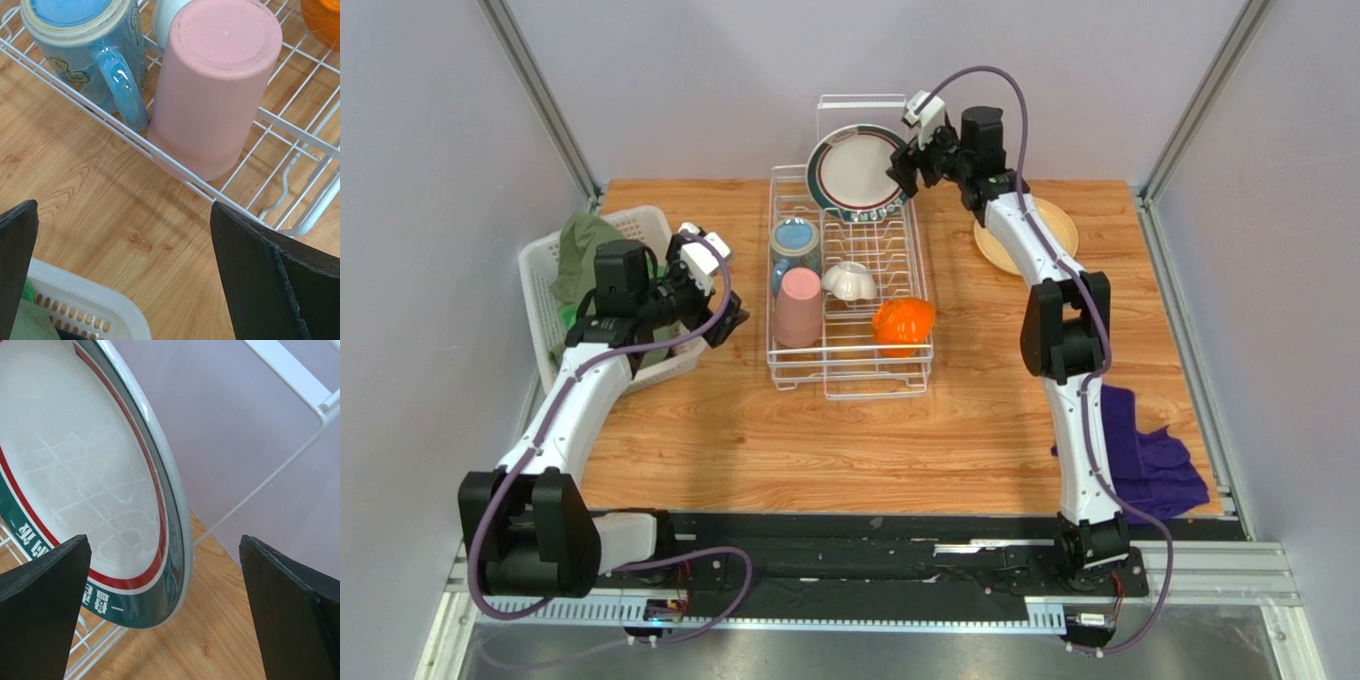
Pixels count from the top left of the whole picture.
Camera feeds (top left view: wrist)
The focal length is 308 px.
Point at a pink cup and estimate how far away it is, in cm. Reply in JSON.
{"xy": [212, 78], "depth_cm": 16.2}
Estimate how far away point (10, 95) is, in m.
0.396
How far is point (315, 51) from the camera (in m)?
0.339
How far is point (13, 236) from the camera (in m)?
0.117
